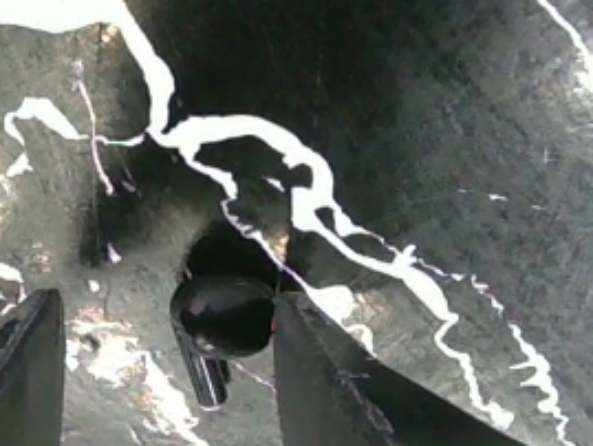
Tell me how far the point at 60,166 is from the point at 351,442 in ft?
0.258

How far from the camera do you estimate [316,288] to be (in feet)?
0.501

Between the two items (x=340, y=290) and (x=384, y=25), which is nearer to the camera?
(x=384, y=25)

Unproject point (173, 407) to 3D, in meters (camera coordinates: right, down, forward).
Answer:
(-0.024, 0.036, 0.169)

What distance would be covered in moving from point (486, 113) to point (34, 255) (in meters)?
0.082

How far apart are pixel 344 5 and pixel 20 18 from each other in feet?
0.166

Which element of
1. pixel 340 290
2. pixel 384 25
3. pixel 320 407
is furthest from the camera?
pixel 340 290

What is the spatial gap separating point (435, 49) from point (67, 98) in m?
0.058

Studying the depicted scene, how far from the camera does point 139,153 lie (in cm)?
14.2

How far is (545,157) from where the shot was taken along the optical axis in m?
0.138

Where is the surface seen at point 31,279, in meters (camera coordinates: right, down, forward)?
(-0.049, 0.011, 0.157)

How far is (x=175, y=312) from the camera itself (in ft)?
0.503

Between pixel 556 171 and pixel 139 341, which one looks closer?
pixel 556 171

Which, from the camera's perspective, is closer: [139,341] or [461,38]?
[461,38]

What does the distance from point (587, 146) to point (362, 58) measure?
3.6cm

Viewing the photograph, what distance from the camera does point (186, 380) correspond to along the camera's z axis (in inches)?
6.51

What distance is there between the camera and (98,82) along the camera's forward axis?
0.448 ft

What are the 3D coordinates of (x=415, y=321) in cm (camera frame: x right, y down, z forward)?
(2.0, 1.7, 15.5)

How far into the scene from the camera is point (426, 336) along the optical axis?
0.156 metres

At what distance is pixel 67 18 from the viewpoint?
132 mm

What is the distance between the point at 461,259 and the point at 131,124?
5.9 cm

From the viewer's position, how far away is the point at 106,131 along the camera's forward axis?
0.461 feet

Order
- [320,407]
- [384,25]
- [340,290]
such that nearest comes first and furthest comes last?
[320,407] < [384,25] < [340,290]
